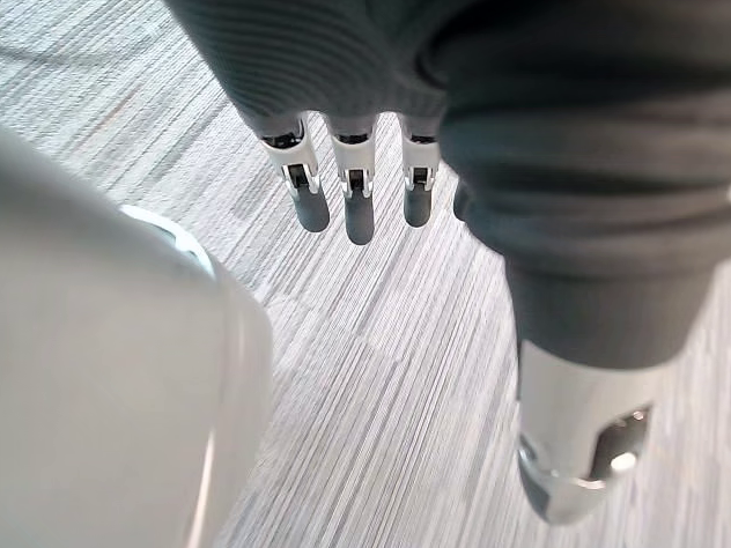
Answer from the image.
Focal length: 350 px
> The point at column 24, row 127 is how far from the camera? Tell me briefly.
Roughly 45.6cm.
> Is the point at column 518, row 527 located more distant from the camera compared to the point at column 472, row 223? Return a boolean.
True
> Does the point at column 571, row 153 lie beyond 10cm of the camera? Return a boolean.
False
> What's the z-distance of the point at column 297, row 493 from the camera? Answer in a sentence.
That's 54.3cm.
